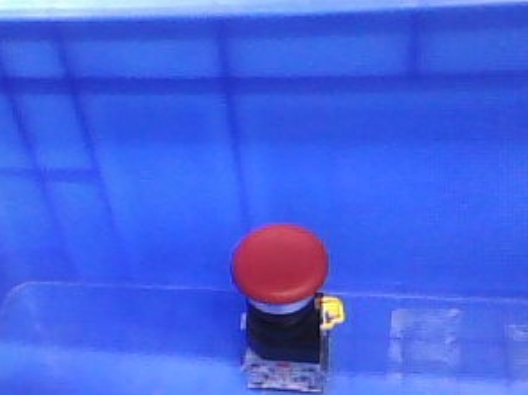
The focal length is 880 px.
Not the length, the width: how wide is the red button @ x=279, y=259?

0.035 m

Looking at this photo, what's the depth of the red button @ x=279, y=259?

0.326 m

